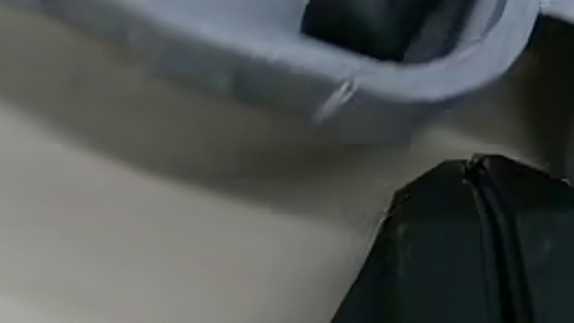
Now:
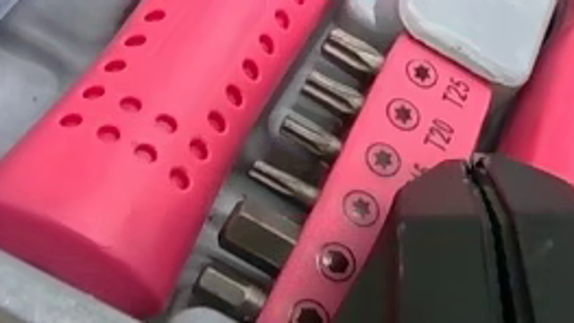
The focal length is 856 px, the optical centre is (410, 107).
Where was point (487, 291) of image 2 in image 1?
on the gripper
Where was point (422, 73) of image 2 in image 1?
out of view
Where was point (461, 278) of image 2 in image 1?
on the gripper
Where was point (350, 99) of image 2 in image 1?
out of view
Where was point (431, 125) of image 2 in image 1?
out of view
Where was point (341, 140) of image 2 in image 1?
out of view
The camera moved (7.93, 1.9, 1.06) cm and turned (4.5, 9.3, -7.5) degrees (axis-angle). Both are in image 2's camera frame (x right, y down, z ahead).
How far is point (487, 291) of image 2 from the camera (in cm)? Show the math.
In image 1: it moves with the camera, so can't triangulate
Estimated depth ≈ 6.8 cm
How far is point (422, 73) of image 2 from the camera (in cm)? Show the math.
In image 1: out of view, so can't triangulate
Estimated depth ≈ 11.8 cm
